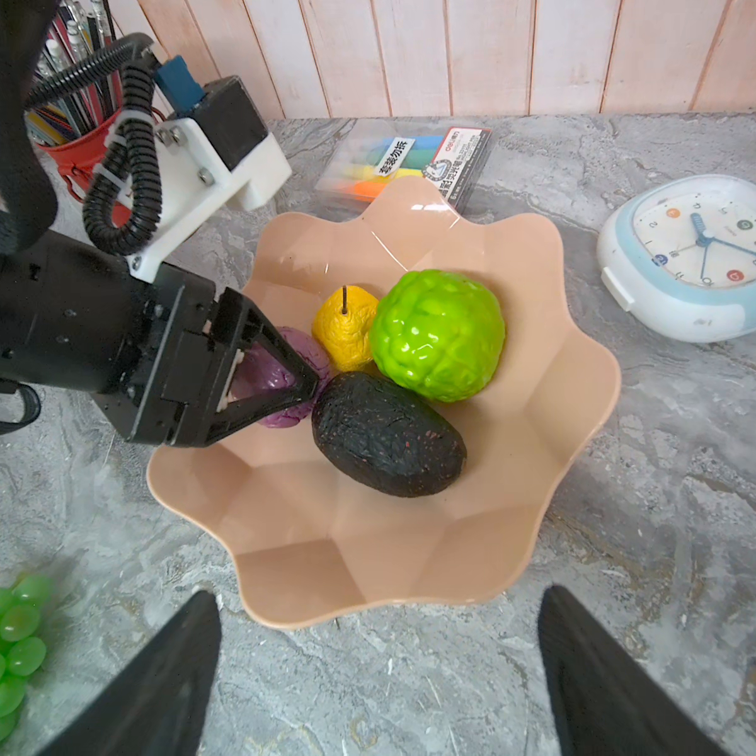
- From the camera's point of view, which way should the gripper move to reach the white clock, left or right? Format: JSON
- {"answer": "right"}
- When the wrist drifts left in the image from above the white clock, is it going toward or away from the purple ball? Format: JSON
- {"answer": "toward"}
